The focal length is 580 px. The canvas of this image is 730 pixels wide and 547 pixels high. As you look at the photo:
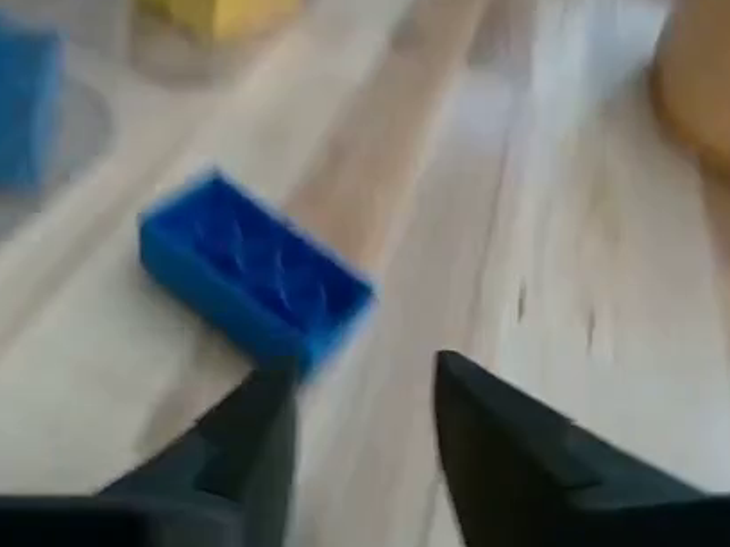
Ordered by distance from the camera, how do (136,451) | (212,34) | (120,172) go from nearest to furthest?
1. (136,451)
2. (120,172)
3. (212,34)

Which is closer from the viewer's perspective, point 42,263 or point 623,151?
point 42,263

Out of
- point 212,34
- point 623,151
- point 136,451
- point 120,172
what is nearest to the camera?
point 136,451

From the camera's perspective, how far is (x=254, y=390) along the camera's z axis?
85 mm

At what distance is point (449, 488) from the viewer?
0.096 meters

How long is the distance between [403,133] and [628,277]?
0.114 meters

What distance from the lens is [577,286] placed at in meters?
0.235

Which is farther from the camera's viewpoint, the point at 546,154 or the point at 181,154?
the point at 546,154

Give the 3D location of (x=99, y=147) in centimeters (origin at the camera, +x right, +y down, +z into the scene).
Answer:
(-9.7, -4.6, 20.3)

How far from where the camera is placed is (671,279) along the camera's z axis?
0.843 feet

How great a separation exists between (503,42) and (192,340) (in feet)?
0.989

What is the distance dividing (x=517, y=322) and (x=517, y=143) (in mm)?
119

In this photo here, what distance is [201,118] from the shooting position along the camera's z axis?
0.233 meters

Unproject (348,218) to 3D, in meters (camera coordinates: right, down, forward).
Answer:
(-0.007, -0.021, 0.220)

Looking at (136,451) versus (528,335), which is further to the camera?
(528,335)

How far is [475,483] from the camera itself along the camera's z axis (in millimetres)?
85

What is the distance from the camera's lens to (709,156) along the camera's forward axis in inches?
12.32

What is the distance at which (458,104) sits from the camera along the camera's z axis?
304 millimetres

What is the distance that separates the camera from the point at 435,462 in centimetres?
16.4

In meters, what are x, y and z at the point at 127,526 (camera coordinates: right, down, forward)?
(-0.014, 0.015, 0.033)

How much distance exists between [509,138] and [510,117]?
23 mm

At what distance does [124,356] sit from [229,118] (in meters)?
0.123

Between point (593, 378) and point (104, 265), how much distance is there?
16.5cm
